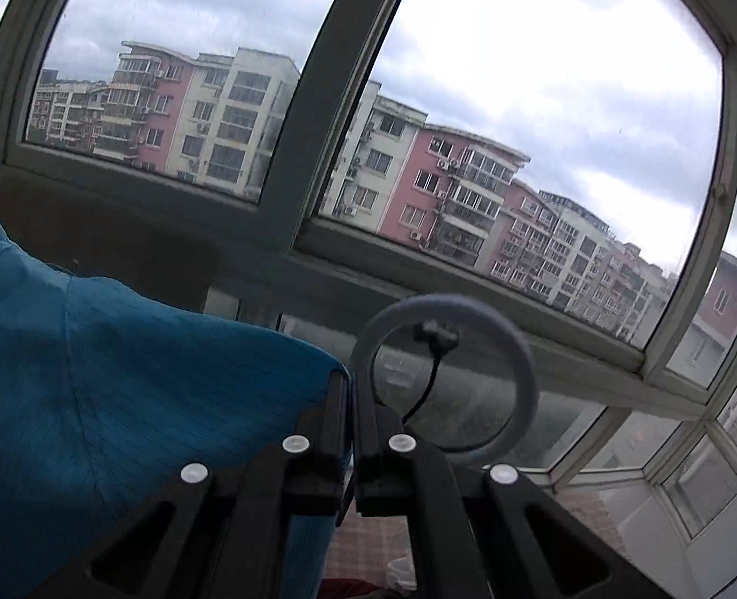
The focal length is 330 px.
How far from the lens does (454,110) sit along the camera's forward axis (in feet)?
1.337

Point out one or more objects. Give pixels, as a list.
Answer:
- checked floor (375, 540)
- white ring light (448, 371)

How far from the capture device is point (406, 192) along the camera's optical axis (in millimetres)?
457

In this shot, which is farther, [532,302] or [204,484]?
[532,302]

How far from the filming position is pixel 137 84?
33.7 centimetres

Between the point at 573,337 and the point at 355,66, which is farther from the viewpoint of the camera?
the point at 573,337

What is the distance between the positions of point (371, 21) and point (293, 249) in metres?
0.326

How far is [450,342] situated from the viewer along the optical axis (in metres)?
0.437

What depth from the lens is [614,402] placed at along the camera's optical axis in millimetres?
541

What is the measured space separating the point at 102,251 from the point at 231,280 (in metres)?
0.202

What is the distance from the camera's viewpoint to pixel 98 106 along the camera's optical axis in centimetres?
33.8

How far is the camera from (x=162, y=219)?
37.6 centimetres

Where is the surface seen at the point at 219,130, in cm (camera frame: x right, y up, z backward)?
(-20.4, 23.5, -38.0)

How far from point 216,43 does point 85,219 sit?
0.318 meters

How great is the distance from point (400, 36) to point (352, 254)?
32.9 cm

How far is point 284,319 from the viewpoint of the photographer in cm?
48.8

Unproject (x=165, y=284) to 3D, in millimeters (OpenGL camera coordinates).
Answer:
(-266, 19, -376)

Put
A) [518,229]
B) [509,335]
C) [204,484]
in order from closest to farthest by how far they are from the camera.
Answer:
[204,484], [509,335], [518,229]
